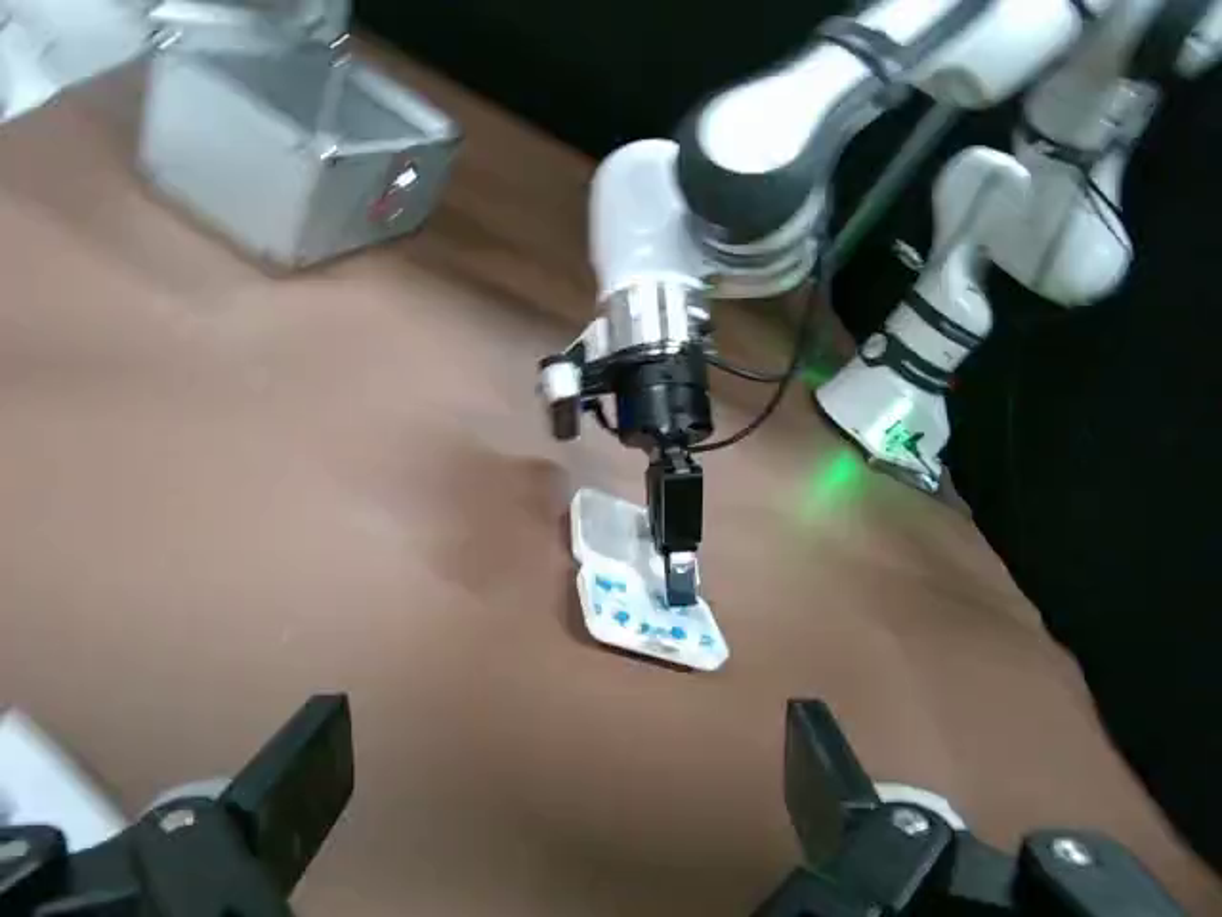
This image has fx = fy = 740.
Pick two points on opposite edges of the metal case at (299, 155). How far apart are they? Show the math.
Physical size ≈ 27.1 cm
Endpoints: (150, 81), (425, 218)
Apparent size = √((425 − 150)² + (218 − 81)²) = 307 px
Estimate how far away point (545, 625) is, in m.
0.50
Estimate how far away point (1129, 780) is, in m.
0.74
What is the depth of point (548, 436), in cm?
66.9
